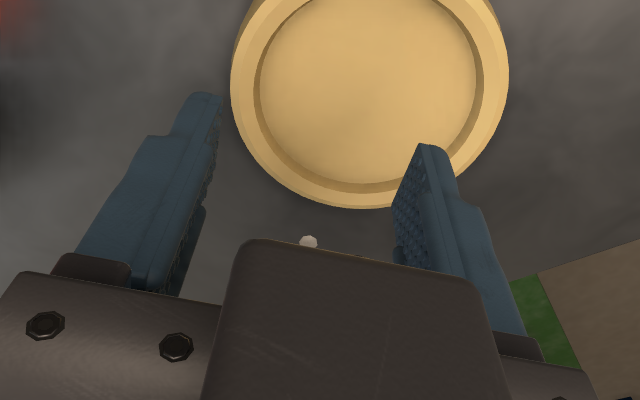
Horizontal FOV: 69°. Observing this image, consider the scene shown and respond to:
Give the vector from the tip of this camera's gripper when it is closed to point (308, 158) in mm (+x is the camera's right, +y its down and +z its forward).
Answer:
(-4, -5, 75)

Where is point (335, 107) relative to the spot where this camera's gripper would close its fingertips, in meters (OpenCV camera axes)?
(0.009, -0.027, 0.058)

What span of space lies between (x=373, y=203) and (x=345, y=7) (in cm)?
9.5

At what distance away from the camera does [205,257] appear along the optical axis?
1.006 ft

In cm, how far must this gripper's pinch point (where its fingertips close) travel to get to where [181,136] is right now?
4.9

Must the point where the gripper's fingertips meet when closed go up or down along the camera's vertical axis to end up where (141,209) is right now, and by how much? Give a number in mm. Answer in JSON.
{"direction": "down", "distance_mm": 17}

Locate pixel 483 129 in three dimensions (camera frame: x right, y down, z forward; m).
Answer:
(0.073, -0.032, 0.210)

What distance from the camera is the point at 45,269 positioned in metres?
0.32

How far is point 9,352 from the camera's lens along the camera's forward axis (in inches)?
2.37

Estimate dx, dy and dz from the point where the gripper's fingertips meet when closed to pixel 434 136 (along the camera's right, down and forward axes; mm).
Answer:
(57, -15, 66)

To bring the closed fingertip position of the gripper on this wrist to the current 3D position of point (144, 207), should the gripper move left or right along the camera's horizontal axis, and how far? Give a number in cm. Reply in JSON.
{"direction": "left", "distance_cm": 3.5}

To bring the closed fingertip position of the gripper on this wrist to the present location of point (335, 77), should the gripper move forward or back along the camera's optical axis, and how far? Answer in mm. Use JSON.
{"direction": "forward", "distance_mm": 49}

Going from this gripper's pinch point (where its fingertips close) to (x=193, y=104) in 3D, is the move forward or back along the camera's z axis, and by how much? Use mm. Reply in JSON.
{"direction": "back", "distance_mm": 22}

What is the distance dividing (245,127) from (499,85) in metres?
0.11

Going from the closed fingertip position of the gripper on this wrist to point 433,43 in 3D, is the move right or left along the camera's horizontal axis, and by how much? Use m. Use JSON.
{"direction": "right", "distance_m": 0.050}

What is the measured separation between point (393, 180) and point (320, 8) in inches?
3.60

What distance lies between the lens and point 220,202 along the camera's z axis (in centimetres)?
27.7

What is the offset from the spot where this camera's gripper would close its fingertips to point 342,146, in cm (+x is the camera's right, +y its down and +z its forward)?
(1.3, -1.1, 7.1)

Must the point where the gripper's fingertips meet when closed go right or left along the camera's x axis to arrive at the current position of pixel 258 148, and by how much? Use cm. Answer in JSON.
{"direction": "left", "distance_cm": 2.7}

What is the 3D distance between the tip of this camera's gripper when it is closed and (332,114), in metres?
0.07
